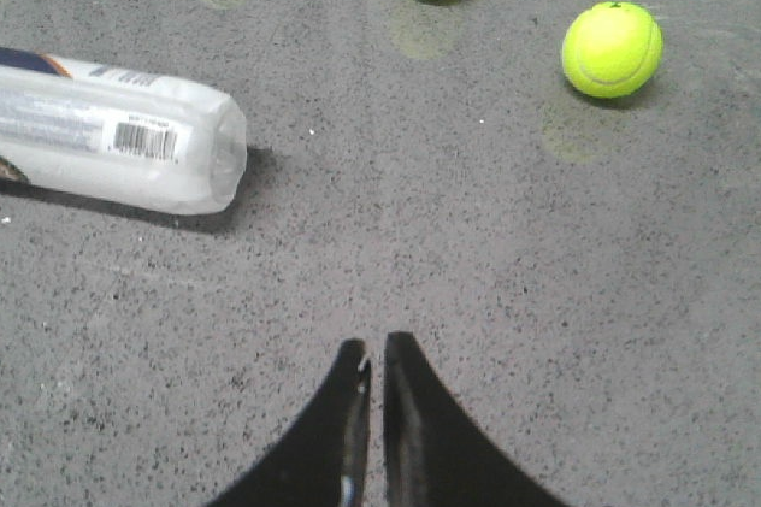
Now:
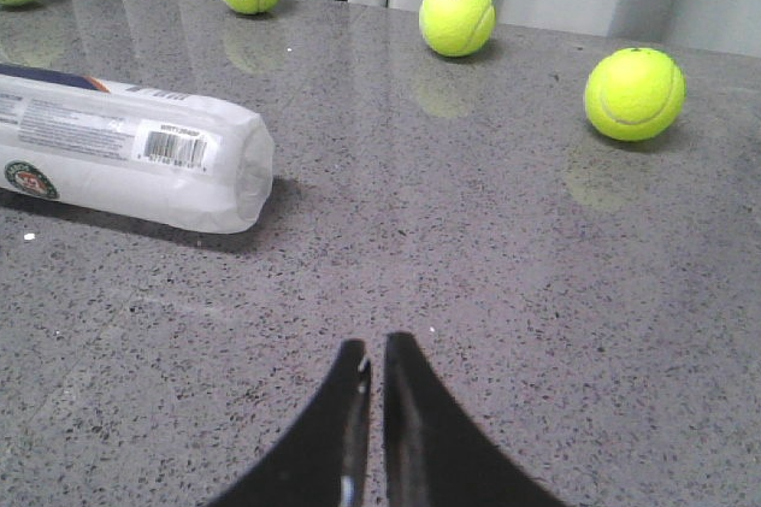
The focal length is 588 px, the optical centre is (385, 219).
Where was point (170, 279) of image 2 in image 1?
[151, 264]
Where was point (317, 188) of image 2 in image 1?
[292, 158]
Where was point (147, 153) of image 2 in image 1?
[117, 145]
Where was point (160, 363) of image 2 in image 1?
[147, 351]
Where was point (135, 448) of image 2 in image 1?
[130, 438]
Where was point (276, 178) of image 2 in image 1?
[250, 149]
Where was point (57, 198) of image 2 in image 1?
[28, 183]
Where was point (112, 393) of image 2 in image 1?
[104, 384]
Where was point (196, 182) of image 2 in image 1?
[169, 173]
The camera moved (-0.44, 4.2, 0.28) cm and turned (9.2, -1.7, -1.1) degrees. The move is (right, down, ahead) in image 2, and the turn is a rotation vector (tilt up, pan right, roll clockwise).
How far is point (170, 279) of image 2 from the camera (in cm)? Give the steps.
Same point in image 1: (151, 264)
Lens distortion: small
With the camera's turn undone = (151, 264) rotated by (-9.2, 1.7, 1.1) degrees = (164, 355)
Disparity in y = 355 - 279 = 76 px
Pixels from centre = 355 - 219 = 136 px
Depth = (focal length * move down - pixels from centre * move ahead) / disparity = (588 * 4.2 - 136 * 0.28) / 76 = (2469.6 - 38.08) / 76 = 2431.52 / 76 = 32.0 cm
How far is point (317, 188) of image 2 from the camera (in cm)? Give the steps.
Same point in image 1: (292, 158)
Lens distortion: small
With the camera's turn undone = (292, 158) rotated by (-9.2, 1.7, 1.1) degrees = (310, 251)
Disparity in y = 251 - 188 = 63 px
Pixels from centre = 251 - 219 = 32 px
Depth = (focal length * move down - pixels from centre * move ahead) / disparity = (588 * 4.2 - 32 * 0.28) / 63 = (2469.6 - 8.96) / 63 = 2460.64 / 63 = 39.1 cm
